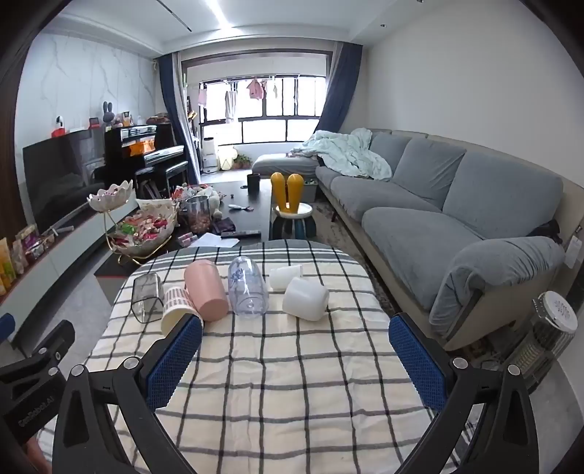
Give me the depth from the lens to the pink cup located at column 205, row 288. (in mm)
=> ~365mm
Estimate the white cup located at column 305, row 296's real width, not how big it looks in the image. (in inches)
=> ~2.8in
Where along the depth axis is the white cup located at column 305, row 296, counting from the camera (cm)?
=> ~35.9cm
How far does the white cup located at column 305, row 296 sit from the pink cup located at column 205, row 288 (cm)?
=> ~17.2cm
